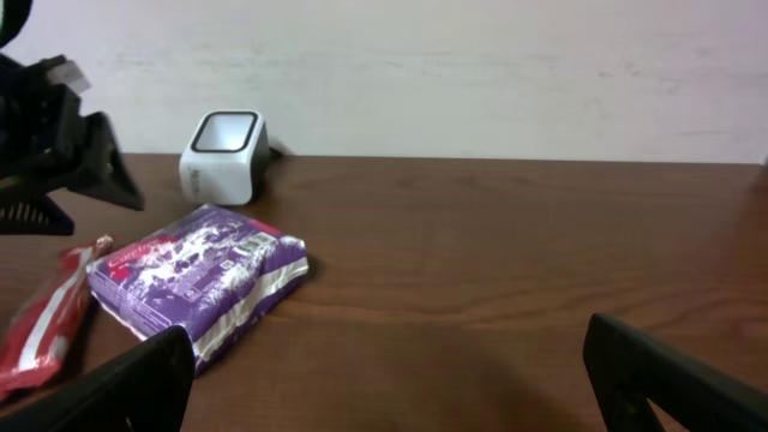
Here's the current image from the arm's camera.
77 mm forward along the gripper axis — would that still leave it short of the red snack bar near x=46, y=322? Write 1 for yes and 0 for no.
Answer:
1
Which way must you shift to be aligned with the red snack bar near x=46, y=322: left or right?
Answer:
Confirmed: left.
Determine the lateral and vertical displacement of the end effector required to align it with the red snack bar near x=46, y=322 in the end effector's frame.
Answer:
You'd move 247 mm left and 119 mm down.
